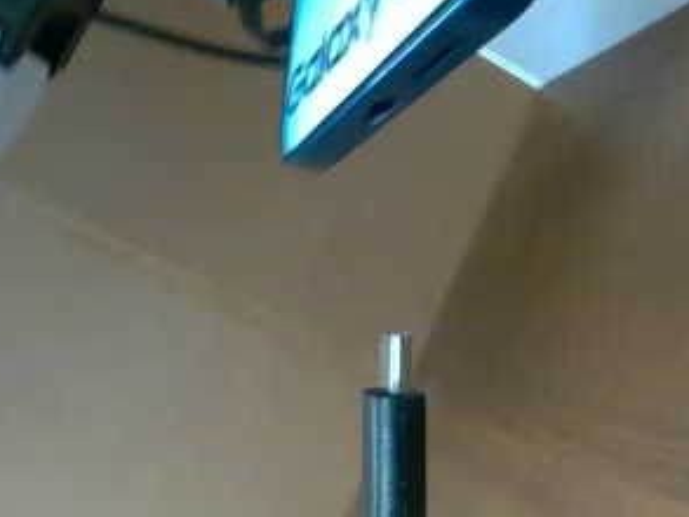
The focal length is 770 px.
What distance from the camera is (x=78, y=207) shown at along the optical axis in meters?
0.872

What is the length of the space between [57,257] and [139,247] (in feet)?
0.287

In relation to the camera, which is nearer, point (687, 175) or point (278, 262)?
point (687, 175)

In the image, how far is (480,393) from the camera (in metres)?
0.711

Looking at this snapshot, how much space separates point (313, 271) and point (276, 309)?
0.062 meters

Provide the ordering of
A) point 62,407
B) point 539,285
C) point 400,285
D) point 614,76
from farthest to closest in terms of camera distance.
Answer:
point 400,285
point 62,407
point 614,76
point 539,285

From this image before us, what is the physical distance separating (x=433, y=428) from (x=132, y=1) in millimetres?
584

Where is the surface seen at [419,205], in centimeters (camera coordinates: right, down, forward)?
(9.3, -6.4, 93.5)

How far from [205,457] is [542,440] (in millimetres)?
453

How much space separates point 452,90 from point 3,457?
666 mm

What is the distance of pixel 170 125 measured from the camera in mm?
889

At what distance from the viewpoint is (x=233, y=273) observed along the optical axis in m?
0.897

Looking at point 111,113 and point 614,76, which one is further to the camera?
point 111,113

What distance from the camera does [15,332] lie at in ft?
2.814

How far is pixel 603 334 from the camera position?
1.836 feet

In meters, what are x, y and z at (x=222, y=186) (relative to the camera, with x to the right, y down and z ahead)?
(-0.138, -0.081, 0.897)

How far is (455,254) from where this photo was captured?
0.941 meters

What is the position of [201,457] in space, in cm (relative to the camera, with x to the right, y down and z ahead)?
(-16.4, 23.0, 88.4)

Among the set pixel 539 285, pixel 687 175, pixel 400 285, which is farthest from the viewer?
pixel 400 285

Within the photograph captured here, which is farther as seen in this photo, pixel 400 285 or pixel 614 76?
pixel 400 285

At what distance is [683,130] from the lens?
1.941ft

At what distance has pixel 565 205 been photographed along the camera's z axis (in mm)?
735

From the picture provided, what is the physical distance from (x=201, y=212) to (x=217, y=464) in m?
0.291
